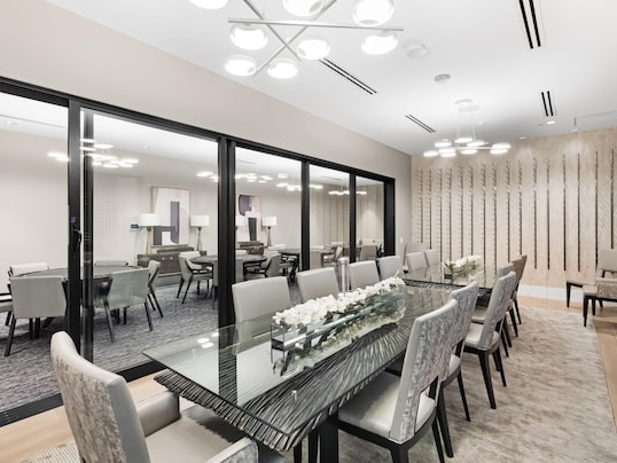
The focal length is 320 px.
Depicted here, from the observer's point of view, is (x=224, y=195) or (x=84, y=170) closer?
(x=84, y=170)

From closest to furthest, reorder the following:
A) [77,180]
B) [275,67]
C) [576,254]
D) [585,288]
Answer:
1. [275,67]
2. [77,180]
3. [585,288]
4. [576,254]

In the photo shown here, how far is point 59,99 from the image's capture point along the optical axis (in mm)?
2477

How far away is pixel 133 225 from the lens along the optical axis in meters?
3.22

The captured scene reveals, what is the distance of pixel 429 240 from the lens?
738 cm

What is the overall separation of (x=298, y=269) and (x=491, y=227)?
173 inches

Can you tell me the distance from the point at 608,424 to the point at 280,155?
4.12 m

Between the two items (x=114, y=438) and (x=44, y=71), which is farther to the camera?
(x=44, y=71)

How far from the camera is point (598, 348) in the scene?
3585mm

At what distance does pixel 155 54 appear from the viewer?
2.98 m

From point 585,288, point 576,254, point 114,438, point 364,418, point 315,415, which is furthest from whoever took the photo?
point 576,254

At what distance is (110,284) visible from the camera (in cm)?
308

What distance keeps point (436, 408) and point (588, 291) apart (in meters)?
4.20

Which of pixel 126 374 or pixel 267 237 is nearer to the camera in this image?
pixel 126 374

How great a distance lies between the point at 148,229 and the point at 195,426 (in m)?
2.50

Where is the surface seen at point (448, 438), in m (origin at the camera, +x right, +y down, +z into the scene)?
(0.82, 1.20, 1.87)

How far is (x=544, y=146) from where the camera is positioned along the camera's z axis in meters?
6.07

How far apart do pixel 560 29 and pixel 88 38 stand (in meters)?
3.91

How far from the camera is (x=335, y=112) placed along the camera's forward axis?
186 inches

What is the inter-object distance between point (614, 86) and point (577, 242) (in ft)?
10.2

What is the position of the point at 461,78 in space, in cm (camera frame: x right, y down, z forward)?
(174, -175, 356)

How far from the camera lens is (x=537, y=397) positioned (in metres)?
2.59

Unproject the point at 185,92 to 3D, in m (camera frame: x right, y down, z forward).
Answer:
(-1.25, -1.42, 3.21)
